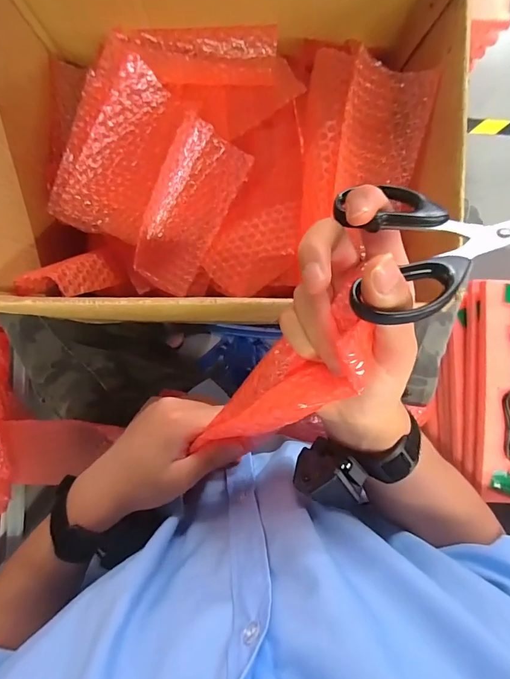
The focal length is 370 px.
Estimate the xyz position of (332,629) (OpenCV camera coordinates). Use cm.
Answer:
(3.9, 14.6, 18.7)

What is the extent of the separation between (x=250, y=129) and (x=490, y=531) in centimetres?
44.7

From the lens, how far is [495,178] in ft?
3.505

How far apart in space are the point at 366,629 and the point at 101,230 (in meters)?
0.410

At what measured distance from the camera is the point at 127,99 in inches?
15.22

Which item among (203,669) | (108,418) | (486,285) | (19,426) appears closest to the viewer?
(203,669)

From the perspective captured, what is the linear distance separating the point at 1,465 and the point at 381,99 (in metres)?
0.691

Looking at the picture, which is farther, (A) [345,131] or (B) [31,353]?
(B) [31,353]

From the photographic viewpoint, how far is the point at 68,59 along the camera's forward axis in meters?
0.440

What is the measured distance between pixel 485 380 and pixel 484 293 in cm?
19.7

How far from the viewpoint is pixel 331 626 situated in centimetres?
18.9

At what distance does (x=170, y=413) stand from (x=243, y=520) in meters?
0.105

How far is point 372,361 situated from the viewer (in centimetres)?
20.4

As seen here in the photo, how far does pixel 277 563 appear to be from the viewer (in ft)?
0.782

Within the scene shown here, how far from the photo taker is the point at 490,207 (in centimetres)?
109.6

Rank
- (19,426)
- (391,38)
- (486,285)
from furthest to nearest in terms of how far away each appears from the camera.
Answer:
(486,285) > (19,426) > (391,38)

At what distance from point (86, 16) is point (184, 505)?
53.7 centimetres

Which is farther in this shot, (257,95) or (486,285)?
(486,285)

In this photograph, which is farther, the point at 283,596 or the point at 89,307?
the point at 89,307

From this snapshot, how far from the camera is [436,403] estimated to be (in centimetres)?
101.3

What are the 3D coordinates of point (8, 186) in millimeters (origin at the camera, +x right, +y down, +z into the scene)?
(-226, -140, 341)

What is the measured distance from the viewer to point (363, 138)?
352 millimetres

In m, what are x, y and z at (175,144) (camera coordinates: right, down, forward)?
(-0.078, -0.192, 0.367)
